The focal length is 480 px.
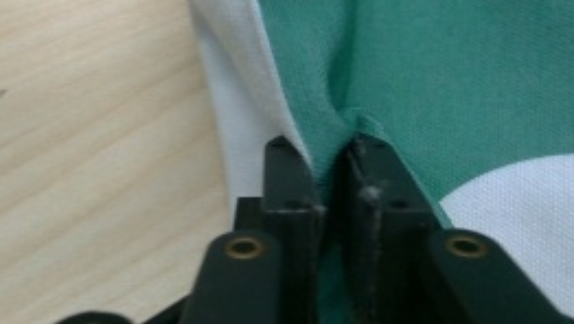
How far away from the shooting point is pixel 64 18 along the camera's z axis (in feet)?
0.538

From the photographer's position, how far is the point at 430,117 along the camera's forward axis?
14.8 centimetres

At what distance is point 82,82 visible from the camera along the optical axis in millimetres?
154

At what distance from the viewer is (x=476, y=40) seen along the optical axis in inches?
6.46

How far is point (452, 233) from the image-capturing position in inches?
2.93

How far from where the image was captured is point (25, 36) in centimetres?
16.1

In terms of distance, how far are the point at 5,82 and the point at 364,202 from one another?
0.431 ft

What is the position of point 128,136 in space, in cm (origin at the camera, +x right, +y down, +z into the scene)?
(-4.9, -0.8, 14.6)

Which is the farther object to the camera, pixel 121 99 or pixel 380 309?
pixel 121 99

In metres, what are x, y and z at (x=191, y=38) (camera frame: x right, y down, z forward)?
(-0.033, -0.043, 0.163)

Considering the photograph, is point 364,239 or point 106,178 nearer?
point 364,239

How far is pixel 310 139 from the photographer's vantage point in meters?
0.103

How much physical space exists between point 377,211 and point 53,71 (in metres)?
0.126

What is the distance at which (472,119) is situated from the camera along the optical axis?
14.8 centimetres

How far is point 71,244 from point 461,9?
0.150 meters

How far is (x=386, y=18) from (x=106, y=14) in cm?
9.9

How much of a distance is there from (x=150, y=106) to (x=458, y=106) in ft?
0.323

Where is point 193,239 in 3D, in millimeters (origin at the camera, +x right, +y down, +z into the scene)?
(-26, 22, 134)

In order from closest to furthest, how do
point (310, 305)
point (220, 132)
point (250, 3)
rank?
point (310, 305)
point (250, 3)
point (220, 132)

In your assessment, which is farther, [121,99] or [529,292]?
[121,99]

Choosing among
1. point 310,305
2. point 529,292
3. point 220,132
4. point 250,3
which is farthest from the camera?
point 220,132

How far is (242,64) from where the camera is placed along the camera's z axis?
0.124 metres

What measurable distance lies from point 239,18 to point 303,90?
26mm
